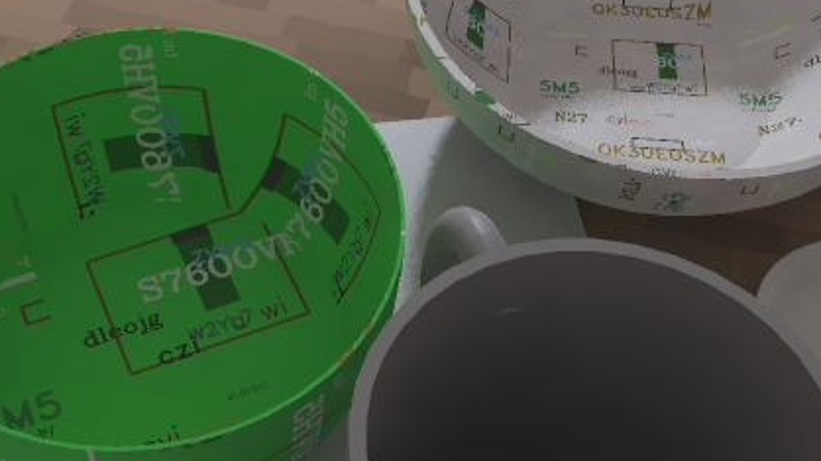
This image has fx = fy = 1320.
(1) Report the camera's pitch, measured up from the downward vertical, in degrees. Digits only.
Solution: 38
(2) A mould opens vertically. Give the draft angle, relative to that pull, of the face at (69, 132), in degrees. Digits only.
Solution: 11
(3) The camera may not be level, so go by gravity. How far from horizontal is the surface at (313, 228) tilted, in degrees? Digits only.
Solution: 64
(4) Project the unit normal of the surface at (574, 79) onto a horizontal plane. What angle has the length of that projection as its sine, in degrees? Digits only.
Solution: 0
